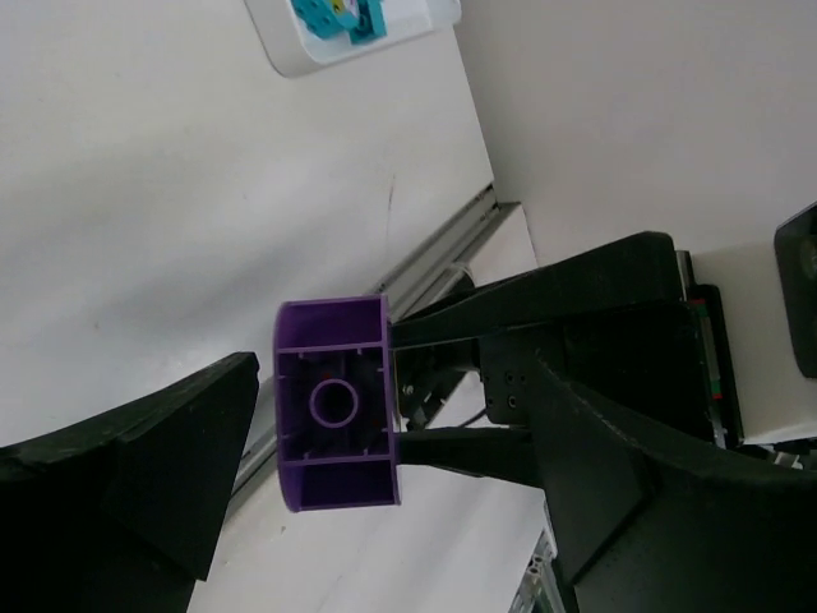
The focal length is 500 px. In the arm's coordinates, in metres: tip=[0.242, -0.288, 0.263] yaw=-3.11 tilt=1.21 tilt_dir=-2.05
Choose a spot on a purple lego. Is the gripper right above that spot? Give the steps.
Purple lego: at (329, 345)
Where the gripper would land: (73, 354)
Offset right in the image ≈ -0.015 m, ignoring height (the point only appears right of the landing spot because of the viewpoint)
Offset up in the image ≈ 0.006 m
Image right, in the arm's axes = (cos(yaw), sin(yaw)) = (cos(-3.11), sin(-3.11)) = (-1.000, -0.032)
Image up, in the arm's axes = (-sin(yaw), cos(yaw)) = (0.032, -1.000)
Move = offset right × image right + offset up × image up = -0.015 × (-1.000, -0.032) + 0.006 × (0.032, -1.000) = (0.015, -0.006) m
Target = tip + move = (0.242, -0.288) + (0.015, -0.006) = (0.257, -0.294) m
Length of the move = √(0.015² + (-0.006)²) = 0.016 m
Lined up (within 0.02 m)? 0.016 < 0.02, so yes
